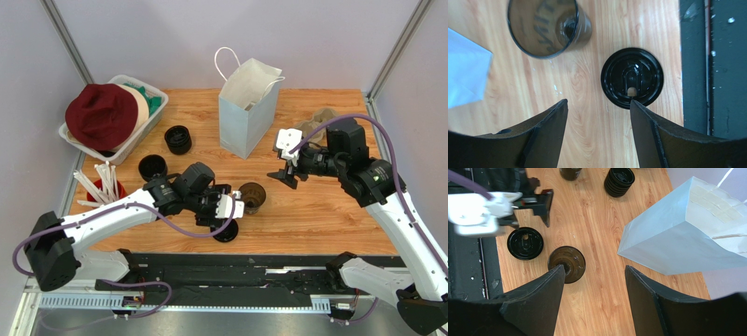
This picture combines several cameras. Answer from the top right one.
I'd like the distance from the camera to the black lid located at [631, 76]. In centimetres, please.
23.1 cm
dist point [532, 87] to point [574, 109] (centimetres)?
9.6 cm
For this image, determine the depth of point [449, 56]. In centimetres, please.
23.6 cm
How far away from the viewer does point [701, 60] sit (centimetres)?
22.3 cm
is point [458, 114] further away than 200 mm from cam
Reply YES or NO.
YES
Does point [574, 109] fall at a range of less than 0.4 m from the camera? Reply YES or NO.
YES
